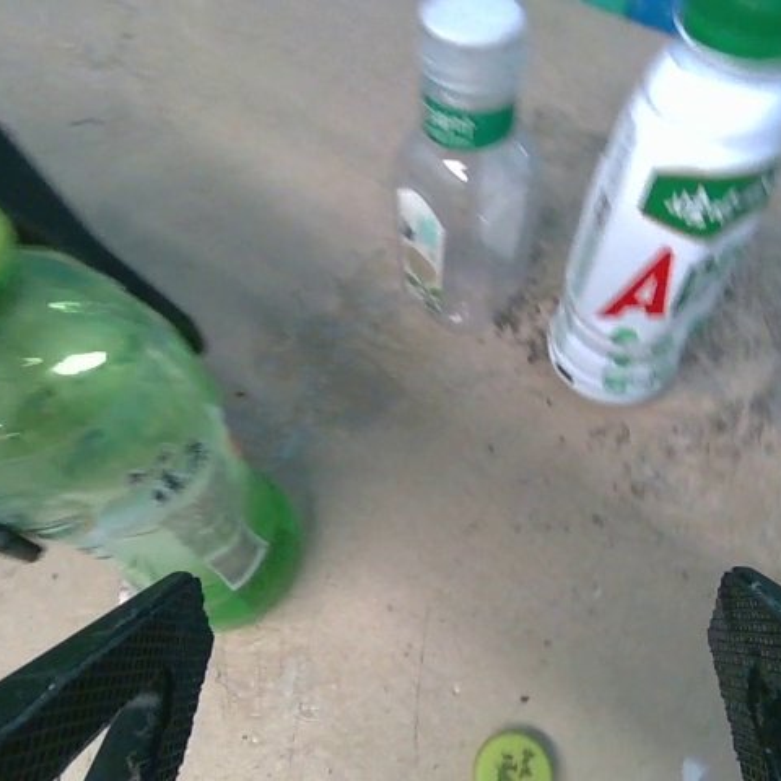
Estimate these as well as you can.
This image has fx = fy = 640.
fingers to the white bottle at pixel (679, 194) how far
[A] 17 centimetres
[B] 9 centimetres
A
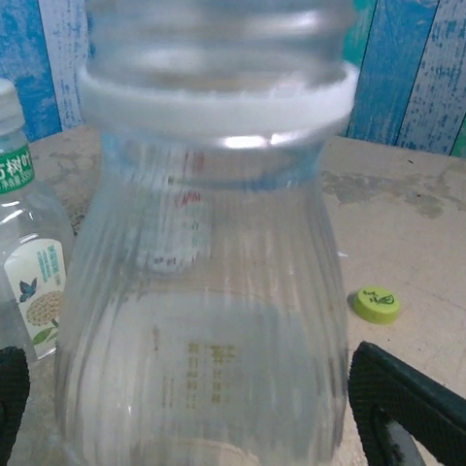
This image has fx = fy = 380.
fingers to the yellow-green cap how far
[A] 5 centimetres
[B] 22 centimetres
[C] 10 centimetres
B
